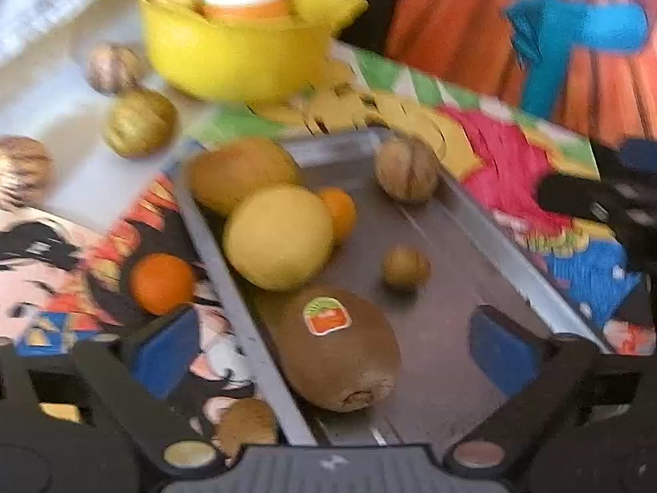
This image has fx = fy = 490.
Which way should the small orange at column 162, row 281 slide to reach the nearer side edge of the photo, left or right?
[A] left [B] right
[A] left
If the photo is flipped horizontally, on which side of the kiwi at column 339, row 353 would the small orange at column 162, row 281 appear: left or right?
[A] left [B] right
[B] right
